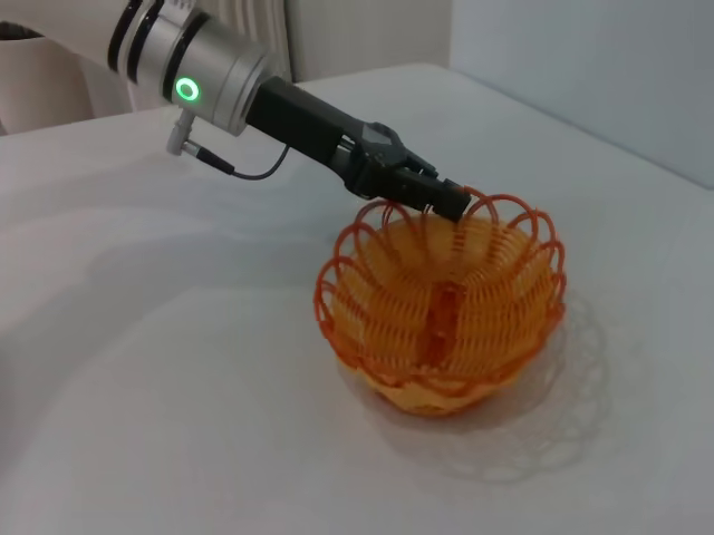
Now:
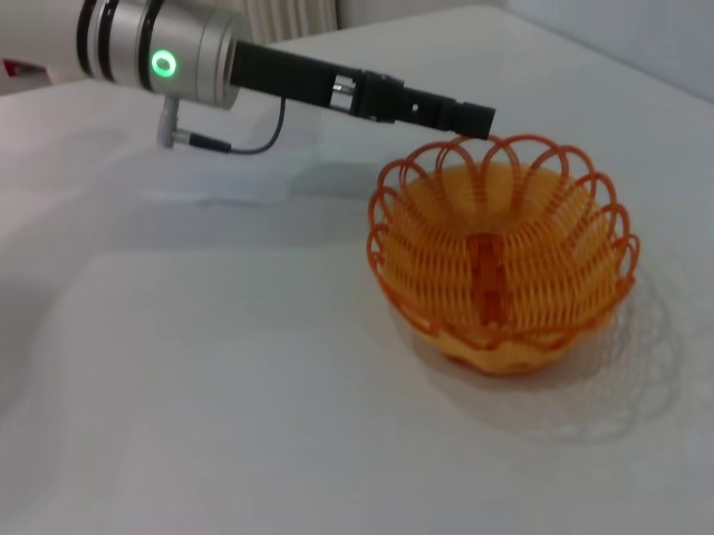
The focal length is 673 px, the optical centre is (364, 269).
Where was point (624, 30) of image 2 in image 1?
[557, 92]
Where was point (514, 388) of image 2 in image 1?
[443, 428]
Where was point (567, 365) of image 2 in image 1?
[493, 406]
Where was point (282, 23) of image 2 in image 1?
hidden
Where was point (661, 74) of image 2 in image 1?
[590, 133]
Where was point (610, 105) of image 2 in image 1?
[543, 161]
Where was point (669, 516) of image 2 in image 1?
out of view
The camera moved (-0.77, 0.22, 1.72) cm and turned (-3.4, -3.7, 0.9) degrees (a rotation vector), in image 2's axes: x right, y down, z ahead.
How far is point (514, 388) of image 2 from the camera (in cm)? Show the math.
In image 1: (443, 428)
Lens distortion: small
Without the rotation = (443, 428) rotated by (3.4, 3.7, -0.9) degrees = (488, 386)
Parallax in x = 488 - 514 = -26 px
Pixels from centre = 488 - 364 = 124 px
Depth = (focal length * move right - pixels from centre * move ahead) / parallax = (673 * (-0.77) - 124 * 1.72) / (-26) = (-518.21 - 213.28) / (-26) = -731.49 / (-26) = 28.1 cm
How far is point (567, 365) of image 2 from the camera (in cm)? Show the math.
In image 1: (493, 406)
Lens distortion: small
Without the rotation = (493, 406) rotated by (3.4, 3.7, -0.9) degrees = (539, 364)
Parallax in x = 539 - 567 = -28 px
Pixels from centre = 539 - 364 = 175 px
Depth = (focal length * move right - pixels from centre * move ahead) / parallax = (673 * (-0.77) - 175 * 1.72) / (-28) = (-518.21 - 301) / (-28) = -819.21 / (-28) = 29.3 cm
